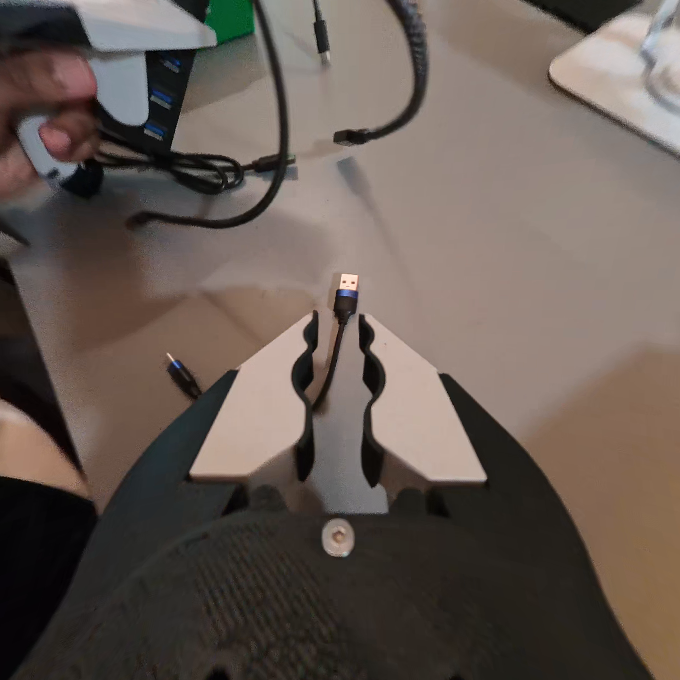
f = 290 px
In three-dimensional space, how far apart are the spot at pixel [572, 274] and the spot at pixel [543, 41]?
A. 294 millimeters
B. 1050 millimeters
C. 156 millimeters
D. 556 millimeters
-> A
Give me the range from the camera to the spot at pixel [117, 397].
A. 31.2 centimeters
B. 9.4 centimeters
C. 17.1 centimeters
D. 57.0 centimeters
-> C
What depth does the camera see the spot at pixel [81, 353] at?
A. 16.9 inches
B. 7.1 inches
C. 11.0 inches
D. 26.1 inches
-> B
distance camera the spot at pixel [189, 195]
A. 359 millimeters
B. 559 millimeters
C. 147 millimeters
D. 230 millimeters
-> D
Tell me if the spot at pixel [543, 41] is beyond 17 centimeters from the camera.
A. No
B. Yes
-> B
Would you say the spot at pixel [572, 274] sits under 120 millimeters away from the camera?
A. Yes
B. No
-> B
